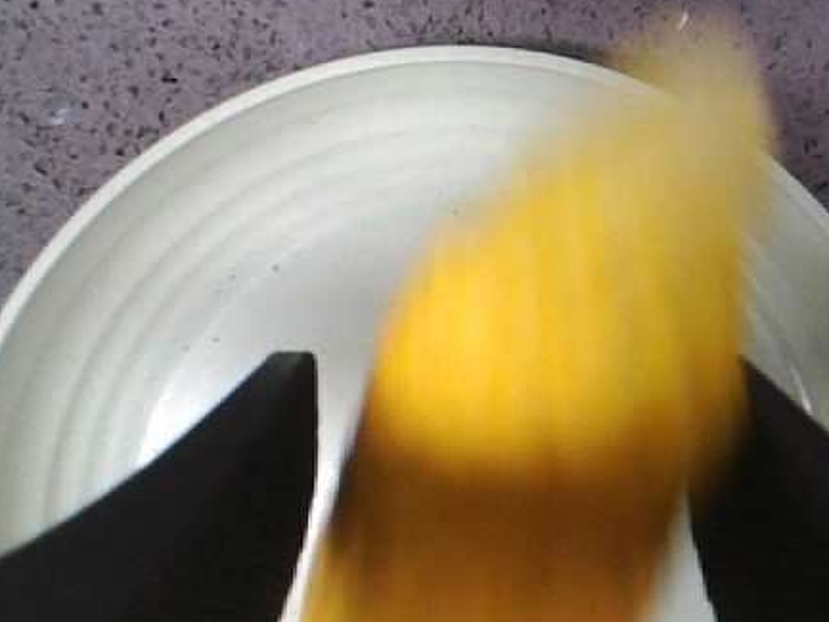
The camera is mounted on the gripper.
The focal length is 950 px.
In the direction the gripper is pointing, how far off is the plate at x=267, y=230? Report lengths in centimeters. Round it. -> 8
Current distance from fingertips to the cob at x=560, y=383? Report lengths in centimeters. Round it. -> 2
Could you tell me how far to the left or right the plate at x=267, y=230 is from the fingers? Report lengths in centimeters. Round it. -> 5 left
